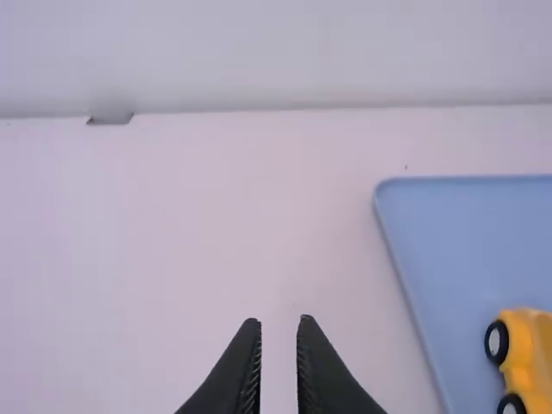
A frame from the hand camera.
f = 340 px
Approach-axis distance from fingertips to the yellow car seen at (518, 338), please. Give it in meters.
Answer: About 0.09 m
